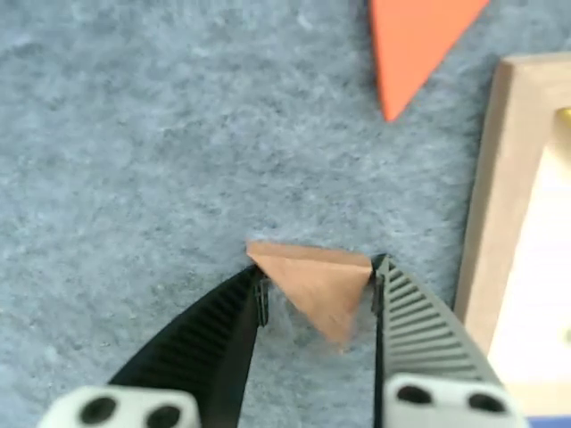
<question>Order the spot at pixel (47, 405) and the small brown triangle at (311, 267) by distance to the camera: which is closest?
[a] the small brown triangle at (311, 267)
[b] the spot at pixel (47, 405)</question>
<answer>a</answer>
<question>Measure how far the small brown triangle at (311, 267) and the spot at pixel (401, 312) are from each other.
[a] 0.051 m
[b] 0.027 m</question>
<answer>b</answer>
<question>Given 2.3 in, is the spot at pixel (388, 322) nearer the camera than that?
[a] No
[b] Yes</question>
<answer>a</answer>
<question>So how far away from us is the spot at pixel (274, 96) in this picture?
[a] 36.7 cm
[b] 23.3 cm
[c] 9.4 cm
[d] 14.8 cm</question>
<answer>c</answer>
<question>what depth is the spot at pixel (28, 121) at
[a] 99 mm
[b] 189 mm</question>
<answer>a</answer>
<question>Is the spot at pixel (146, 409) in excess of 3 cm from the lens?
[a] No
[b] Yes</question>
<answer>b</answer>
